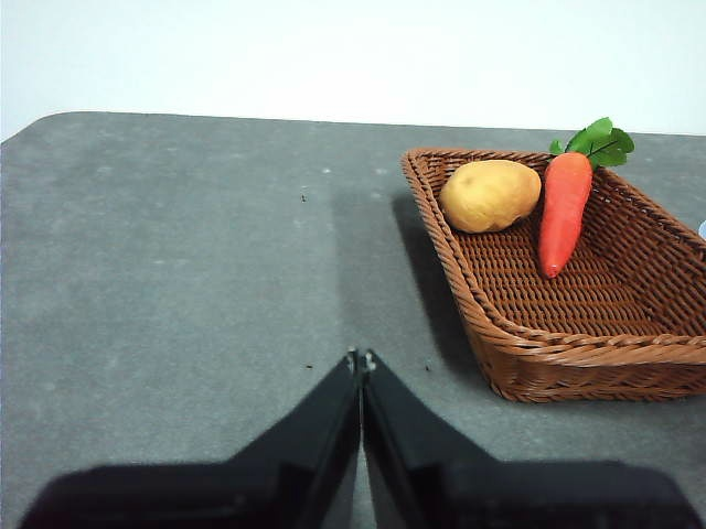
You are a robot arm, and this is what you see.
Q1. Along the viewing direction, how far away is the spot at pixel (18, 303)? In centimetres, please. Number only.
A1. 33.4

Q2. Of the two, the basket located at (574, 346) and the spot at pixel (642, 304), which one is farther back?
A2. spot at pixel (642, 304)

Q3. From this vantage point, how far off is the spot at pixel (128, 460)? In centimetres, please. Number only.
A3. 24.3

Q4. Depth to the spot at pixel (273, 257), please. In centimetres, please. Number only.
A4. 40.9

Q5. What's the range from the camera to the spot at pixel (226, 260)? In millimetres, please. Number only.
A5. 398

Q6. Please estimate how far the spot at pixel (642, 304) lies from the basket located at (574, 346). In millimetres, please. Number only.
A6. 167

